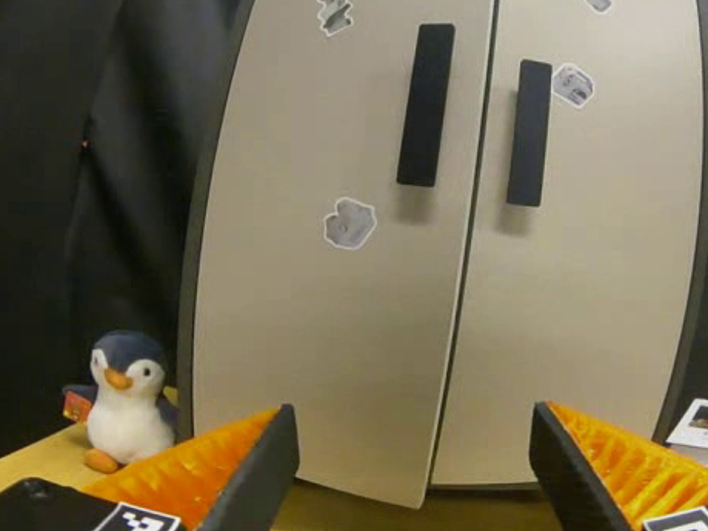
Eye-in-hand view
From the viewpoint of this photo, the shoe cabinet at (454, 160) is 36.7 cm away.
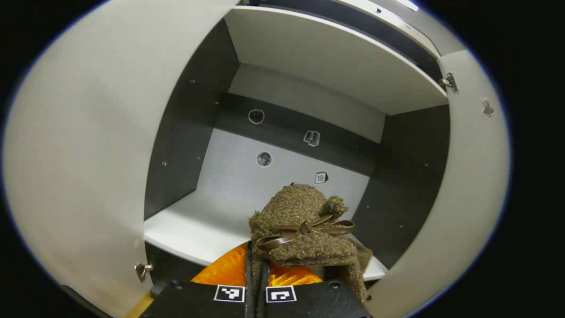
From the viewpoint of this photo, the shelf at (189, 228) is 22.9 cm away.
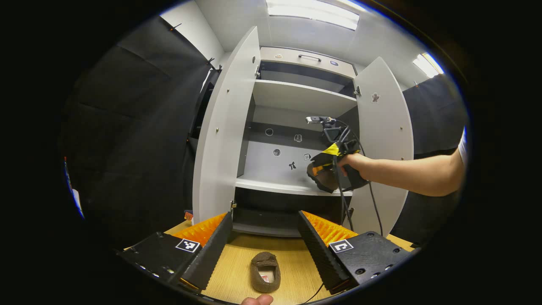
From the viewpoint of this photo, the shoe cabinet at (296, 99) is 63.9 cm away.
